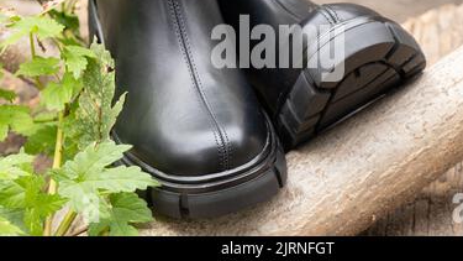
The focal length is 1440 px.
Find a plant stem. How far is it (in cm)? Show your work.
Position in the image: (54, 167)
Opposite edges: (47, 235), (62, 111)
Span in pixels = √((62 − 47)² + (235 − 111)²) = 125 px
Physical span ≈ 8.7 cm
Depth = focal length × physical span / span in pixels = 1440 × 8.7 / 125 = 100.2 cm
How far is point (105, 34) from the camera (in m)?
1.031
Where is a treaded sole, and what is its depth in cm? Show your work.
Position in the image: (356, 88)
Opposite edges: (278, 132), (411, 36)
Span in pixels = √((411 − 278)² + (132 − 36)²) = 164 px
Physical span ≈ 10.9 cm
Depth = focal length × physical span / span in pixels = 1440 × 10.9 / 164 = 95.7 cm
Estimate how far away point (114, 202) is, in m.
0.912
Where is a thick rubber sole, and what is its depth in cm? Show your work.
Position in the image: (210, 186)
Opposite edges: (89, 30), (250, 205)
Span in pixels = √((250 − 89)² + (205 − 30)²) = 238 px
Physical span ≈ 15.2 cm
Depth = focal length × physical span / span in pixels = 1440 × 15.2 / 238 = 92.0 cm
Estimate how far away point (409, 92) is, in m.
1.021
